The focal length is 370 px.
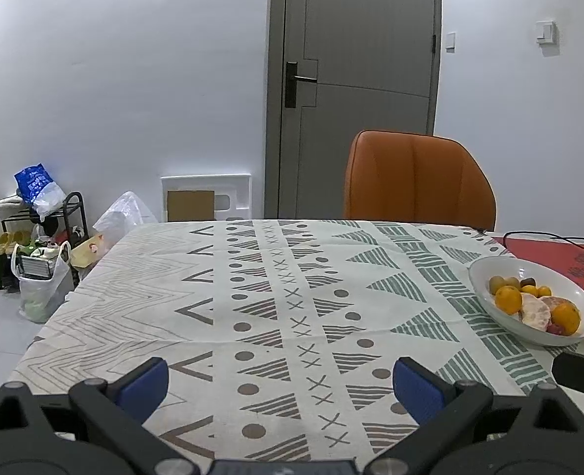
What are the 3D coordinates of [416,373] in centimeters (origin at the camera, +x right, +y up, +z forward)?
(4.4, -4.6, 11.6)

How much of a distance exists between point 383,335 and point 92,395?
0.339m

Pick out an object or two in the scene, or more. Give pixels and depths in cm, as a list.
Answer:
- patterned cloth (266,300): 41.5 cm

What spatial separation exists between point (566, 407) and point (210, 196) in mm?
1816

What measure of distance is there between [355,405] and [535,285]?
0.364 meters

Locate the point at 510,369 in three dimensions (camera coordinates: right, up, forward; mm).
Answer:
(233, -133, 318)

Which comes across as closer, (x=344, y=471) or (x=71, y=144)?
(x=344, y=471)

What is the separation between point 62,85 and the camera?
152.2cm

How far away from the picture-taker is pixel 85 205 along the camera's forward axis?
1.770 metres

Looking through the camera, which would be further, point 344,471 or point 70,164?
point 70,164

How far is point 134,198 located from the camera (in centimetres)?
165.7

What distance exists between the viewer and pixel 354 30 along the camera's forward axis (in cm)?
160.7

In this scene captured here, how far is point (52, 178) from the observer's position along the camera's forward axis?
1690mm

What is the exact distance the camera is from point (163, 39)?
1.527m

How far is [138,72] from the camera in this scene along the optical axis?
5.153 feet

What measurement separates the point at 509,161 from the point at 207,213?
1.415 metres

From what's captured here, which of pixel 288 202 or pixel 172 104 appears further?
pixel 288 202

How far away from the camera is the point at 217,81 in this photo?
1642 mm
